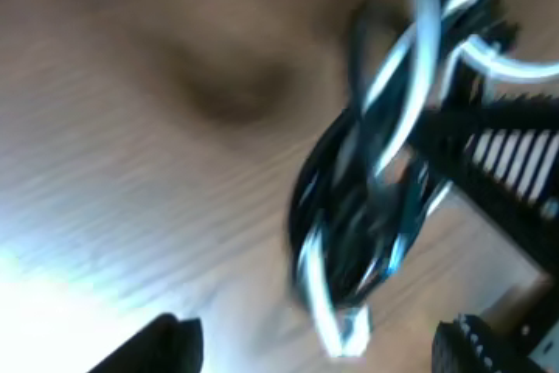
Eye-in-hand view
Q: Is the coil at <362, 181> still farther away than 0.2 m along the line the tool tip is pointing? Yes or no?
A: No.
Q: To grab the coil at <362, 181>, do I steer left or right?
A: Right.
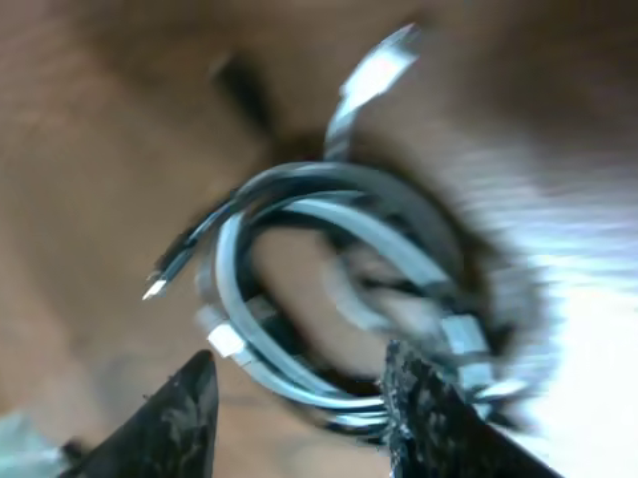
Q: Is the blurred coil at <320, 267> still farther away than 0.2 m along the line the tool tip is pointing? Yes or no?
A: No.
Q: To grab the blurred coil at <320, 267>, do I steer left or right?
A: Right.
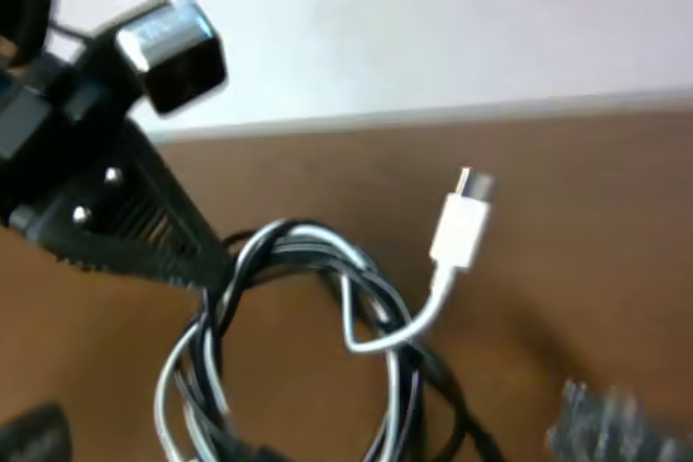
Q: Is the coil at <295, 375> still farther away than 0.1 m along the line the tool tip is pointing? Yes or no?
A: Yes.
